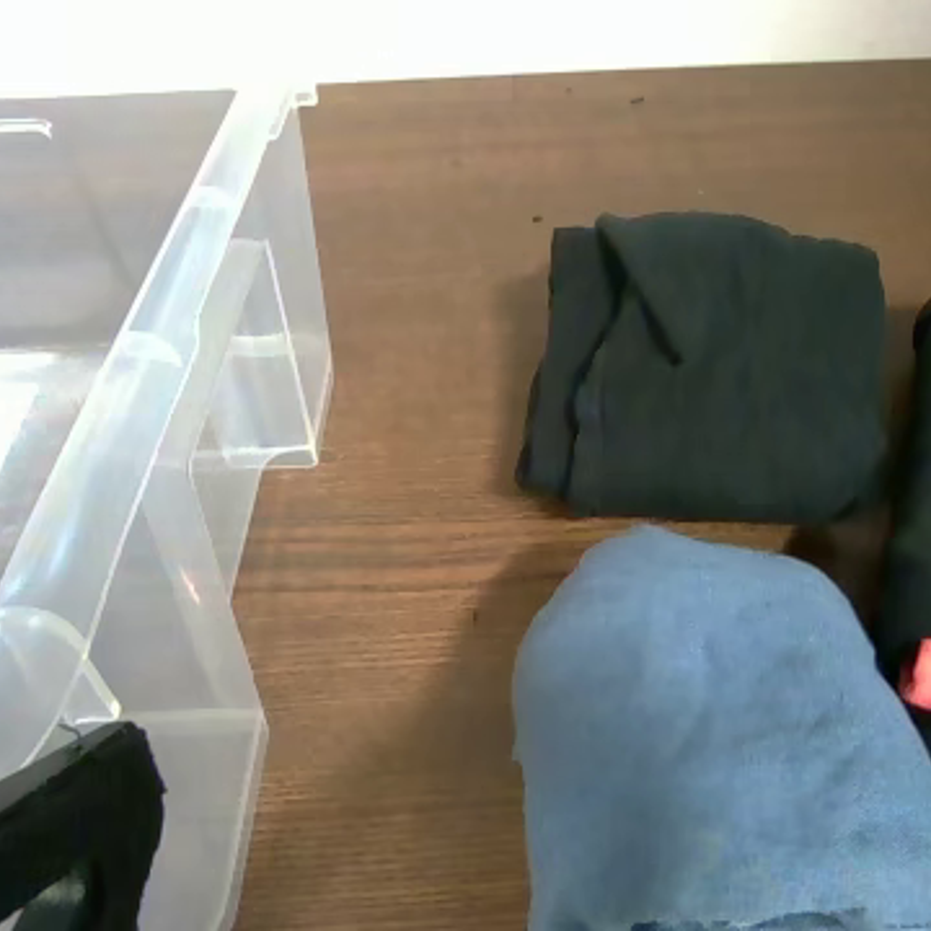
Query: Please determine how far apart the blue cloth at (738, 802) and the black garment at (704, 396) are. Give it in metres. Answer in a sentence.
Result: It comes to 0.149 m.
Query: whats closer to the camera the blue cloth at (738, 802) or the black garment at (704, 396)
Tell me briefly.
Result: The blue cloth, it seems.
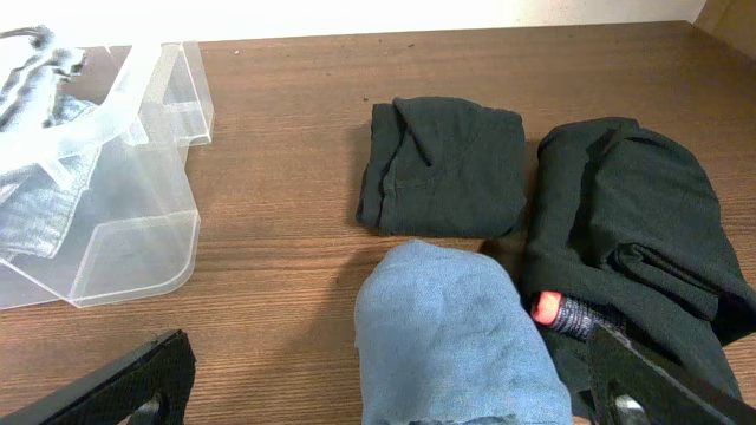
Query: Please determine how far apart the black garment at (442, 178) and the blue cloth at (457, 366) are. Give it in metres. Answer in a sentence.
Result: It comes to 0.151 m.
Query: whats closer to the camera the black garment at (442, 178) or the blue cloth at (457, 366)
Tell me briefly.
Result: The blue cloth, it seems.
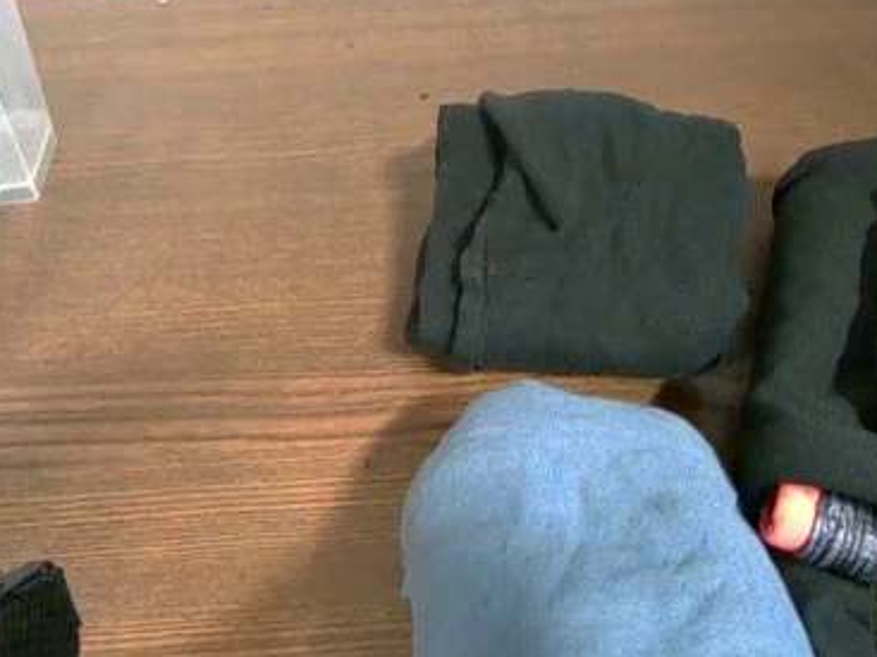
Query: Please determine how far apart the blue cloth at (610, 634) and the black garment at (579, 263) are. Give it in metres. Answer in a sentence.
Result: It comes to 0.148 m.
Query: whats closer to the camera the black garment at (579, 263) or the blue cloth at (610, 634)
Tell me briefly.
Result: The blue cloth, it seems.
